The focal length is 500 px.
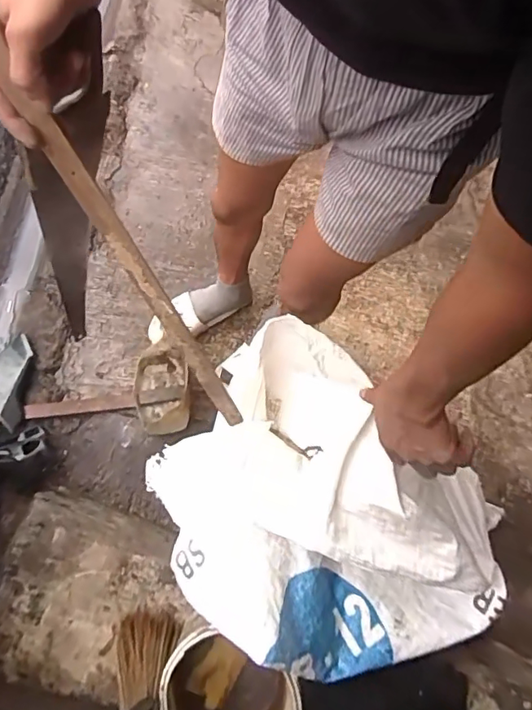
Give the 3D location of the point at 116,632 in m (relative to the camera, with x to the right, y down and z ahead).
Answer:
(-0.272, 0.469, 0.985)

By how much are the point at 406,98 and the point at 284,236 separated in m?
0.985

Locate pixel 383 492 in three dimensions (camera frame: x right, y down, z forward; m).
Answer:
(0.146, 0.167, 0.752)

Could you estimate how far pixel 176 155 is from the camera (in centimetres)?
146.6

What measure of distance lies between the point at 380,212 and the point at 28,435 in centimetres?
95.3

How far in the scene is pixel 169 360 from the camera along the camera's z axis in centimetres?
126.7

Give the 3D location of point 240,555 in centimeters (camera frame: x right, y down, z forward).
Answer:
(-4.4, 27.2, 80.4)

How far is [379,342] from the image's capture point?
1.385m

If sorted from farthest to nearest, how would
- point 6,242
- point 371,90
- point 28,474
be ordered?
point 6,242 → point 28,474 → point 371,90

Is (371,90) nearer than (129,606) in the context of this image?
Yes

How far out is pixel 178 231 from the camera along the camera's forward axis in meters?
1.386

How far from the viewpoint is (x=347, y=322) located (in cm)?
139.1

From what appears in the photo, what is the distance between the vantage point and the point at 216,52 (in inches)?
61.77

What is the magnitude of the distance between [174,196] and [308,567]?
1.012 metres

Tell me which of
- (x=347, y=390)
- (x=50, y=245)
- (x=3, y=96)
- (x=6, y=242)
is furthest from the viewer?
(x=6, y=242)

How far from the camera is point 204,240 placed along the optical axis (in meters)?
1.388

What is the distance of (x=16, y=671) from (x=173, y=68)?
5.334ft

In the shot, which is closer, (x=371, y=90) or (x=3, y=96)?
(x=3, y=96)

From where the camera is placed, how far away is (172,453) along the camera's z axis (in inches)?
33.33

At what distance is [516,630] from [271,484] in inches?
28.26

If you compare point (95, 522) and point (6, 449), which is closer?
point (95, 522)

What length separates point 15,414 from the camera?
116.9 centimetres

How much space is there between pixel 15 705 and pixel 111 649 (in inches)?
6.52
